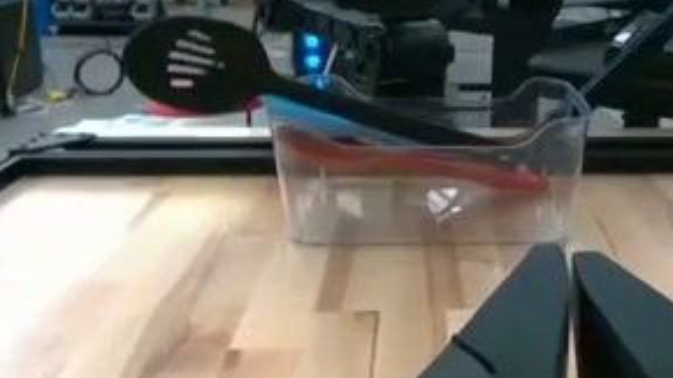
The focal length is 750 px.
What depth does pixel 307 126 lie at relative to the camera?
53.4 centimetres

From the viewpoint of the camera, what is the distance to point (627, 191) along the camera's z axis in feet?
2.104

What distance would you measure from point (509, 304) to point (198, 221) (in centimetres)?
55.4

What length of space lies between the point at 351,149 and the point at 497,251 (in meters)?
0.130

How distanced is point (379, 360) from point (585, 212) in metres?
0.262

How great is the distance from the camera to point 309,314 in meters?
0.487

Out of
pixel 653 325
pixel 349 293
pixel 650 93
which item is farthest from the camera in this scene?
pixel 650 93

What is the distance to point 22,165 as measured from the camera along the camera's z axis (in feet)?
2.448

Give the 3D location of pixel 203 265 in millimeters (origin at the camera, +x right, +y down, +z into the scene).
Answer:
(-88, 52, 556)

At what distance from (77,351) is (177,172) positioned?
0.284m

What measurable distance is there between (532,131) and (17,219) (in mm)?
404

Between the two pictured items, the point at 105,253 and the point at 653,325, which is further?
the point at 105,253

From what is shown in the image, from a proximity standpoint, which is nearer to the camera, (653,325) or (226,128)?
(653,325)

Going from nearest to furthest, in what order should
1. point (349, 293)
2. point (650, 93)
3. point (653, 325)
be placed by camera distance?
point (653, 325) < point (349, 293) < point (650, 93)

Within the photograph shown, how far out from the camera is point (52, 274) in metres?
0.556

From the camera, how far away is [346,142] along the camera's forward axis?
53.5 cm

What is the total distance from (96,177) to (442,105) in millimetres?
331

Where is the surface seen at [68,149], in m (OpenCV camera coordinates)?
(-0.243, -0.039, 0.769)

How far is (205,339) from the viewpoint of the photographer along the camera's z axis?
0.470 metres

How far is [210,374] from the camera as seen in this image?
0.438m

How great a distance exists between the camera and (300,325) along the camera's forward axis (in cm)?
47.4

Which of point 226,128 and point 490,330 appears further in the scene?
point 226,128

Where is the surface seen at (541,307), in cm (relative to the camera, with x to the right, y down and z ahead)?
(2.3, 1.3, 8.3)
